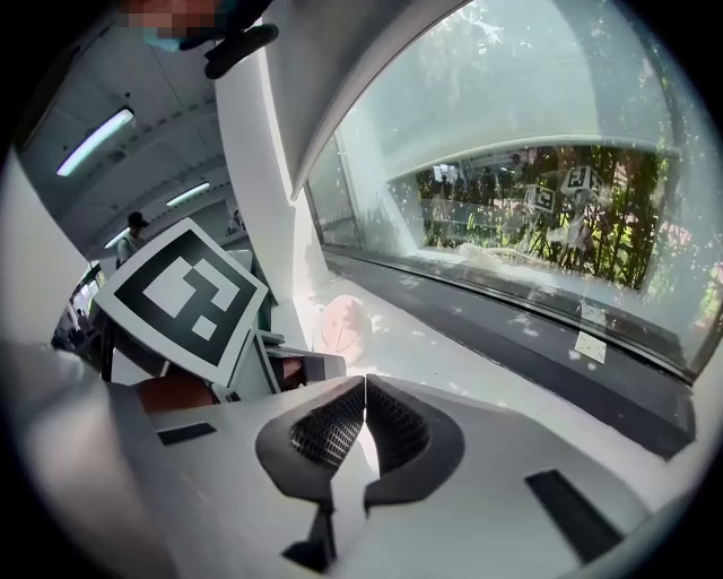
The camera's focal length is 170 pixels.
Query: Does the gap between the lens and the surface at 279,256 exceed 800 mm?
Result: No
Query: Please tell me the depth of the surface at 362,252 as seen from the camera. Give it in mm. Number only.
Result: 701
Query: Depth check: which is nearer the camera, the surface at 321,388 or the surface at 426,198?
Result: surface at 321,388
